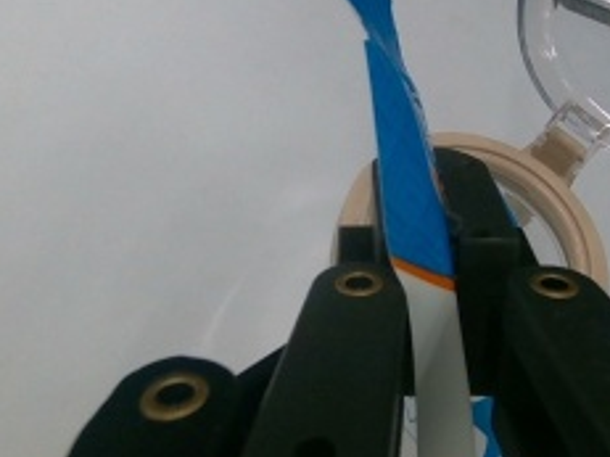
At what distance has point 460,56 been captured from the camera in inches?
12.72

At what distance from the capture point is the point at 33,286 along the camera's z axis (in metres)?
0.24

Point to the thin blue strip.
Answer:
[405,143]

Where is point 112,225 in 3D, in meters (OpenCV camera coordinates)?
(-0.079, -0.001, 0.253)

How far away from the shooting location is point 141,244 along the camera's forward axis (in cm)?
25.0

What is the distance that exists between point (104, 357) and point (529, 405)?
0.19 m

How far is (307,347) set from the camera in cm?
6.8

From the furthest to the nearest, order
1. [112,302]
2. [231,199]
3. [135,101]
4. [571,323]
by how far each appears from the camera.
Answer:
[135,101] → [231,199] → [112,302] → [571,323]

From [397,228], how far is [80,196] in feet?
0.65

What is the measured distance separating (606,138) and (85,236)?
202mm

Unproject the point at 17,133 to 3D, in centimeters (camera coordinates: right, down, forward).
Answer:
(-12.5, -4.2, 27.0)

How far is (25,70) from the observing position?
28.6 cm

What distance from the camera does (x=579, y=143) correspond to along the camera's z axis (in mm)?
166

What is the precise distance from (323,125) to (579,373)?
0.24 meters

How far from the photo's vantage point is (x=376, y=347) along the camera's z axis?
6.7 centimetres

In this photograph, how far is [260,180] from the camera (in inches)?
10.65

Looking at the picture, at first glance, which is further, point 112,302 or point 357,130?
point 357,130

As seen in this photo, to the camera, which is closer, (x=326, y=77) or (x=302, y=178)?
(x=302, y=178)
